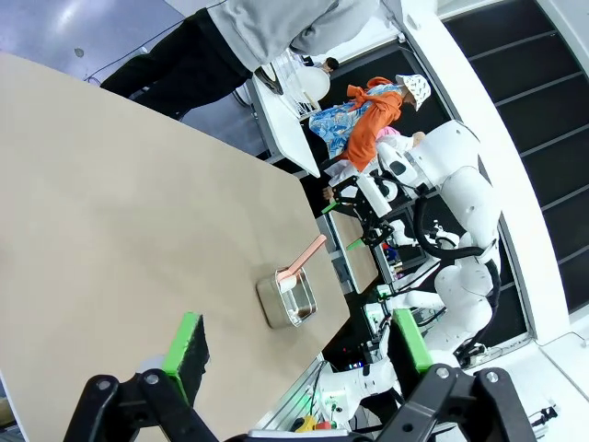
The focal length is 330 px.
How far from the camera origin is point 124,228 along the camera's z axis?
416mm

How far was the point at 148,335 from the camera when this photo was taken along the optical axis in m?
0.382

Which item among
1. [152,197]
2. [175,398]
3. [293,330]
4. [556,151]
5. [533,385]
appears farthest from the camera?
[556,151]

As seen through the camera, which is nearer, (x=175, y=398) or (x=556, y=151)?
(x=175, y=398)

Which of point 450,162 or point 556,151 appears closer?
point 450,162

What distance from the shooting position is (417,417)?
0.078 meters

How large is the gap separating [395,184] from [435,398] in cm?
53.7

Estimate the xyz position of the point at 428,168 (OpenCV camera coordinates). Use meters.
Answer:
(0.251, -0.108, 0.585)

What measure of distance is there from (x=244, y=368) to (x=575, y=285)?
433.8 cm

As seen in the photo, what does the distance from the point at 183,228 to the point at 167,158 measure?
0.446 feet

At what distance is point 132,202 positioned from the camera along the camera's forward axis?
1.465ft

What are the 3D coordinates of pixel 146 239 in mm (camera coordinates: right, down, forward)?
(-211, 20, 448)

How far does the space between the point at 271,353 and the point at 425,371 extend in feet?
1.904

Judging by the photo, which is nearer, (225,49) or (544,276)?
(225,49)

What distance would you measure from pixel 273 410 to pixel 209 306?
1.500 ft

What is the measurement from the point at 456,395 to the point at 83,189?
0.437 metres

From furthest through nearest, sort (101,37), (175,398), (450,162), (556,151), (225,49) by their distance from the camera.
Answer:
(556,151), (101,37), (225,49), (450,162), (175,398)

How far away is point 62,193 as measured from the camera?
333mm

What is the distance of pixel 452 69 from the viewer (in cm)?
341.8

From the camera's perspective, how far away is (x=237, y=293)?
2.011 feet

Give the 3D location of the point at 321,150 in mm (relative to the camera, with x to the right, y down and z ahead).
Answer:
(190, -517, 2251)

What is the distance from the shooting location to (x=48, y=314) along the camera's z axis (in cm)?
26.5

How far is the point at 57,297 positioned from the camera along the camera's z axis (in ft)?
0.929
